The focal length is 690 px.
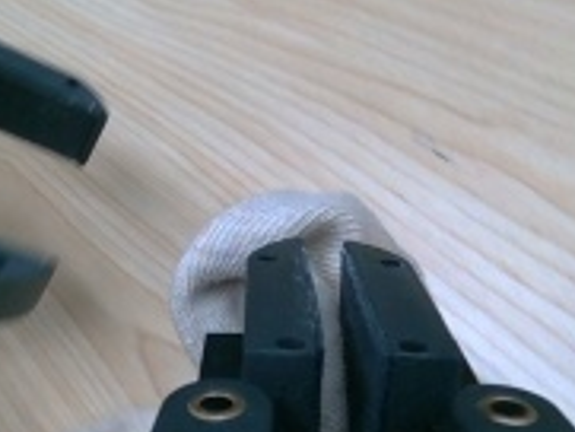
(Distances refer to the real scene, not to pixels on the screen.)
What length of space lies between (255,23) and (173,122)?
6.6 centimetres

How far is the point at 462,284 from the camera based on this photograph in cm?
18.6

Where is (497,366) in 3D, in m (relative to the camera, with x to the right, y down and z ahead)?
(0.051, 0.037, 0.167)

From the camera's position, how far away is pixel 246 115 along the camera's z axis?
253mm

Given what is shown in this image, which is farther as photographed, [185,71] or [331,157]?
[185,71]

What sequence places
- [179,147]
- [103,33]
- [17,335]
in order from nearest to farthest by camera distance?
[17,335] < [179,147] < [103,33]

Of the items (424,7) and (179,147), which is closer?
(179,147)

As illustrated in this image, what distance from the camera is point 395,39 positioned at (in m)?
0.271

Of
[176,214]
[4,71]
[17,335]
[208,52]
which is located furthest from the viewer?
[208,52]

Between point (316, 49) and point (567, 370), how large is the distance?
160mm

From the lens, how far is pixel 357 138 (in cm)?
23.4

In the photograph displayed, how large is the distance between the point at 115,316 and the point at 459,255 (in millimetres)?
99

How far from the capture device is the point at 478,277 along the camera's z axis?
18.7 cm

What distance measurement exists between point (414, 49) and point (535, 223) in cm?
9.6

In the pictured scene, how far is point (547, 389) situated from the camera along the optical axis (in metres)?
0.160

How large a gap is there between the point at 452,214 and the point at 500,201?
14 millimetres

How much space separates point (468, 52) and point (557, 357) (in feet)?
0.428

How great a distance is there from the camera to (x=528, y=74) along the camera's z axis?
244 millimetres

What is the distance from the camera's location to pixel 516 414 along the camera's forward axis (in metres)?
0.065

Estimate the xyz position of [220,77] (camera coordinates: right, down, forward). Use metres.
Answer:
(-0.026, -0.053, 0.271)

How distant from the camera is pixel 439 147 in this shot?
8.83 inches

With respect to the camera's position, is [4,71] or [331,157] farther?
[331,157]

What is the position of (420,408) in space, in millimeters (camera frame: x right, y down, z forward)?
(14, 20, 70)
